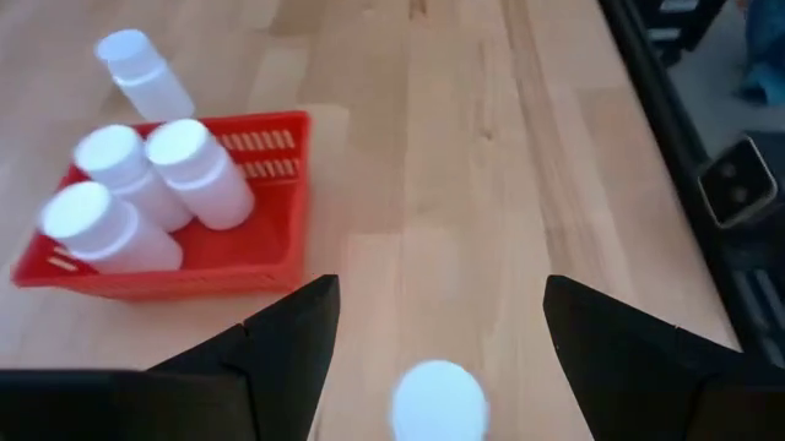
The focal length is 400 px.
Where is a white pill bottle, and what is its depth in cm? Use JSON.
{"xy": [142, 75], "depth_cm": 29.1}
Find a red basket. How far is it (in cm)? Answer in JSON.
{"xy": [263, 240], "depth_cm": 27.8}
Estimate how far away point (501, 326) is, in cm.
23.1
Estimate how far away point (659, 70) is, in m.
0.319
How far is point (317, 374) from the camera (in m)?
0.090
